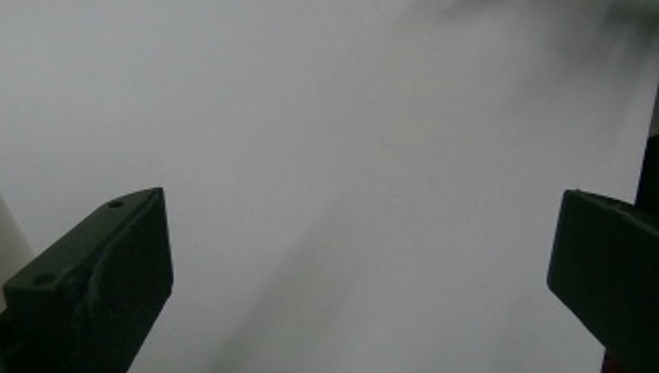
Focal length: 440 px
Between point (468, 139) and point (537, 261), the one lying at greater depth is point (468, 139).
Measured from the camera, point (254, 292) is 6.2 inches away.
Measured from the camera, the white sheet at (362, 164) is 8.0 inches away.
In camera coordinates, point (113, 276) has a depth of 2.9 inches.
